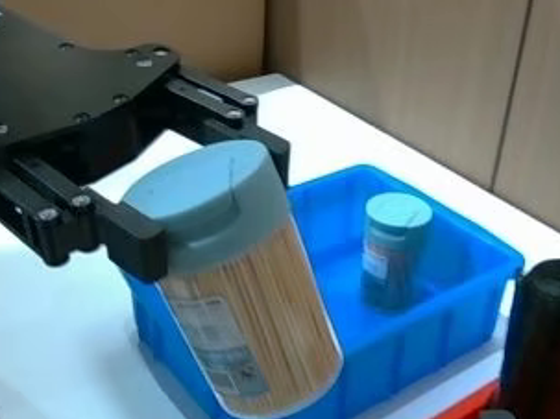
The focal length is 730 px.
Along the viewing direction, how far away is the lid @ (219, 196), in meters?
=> It's roughly 0.203 m from the lens.
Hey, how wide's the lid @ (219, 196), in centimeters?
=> Approximately 3.7 cm.
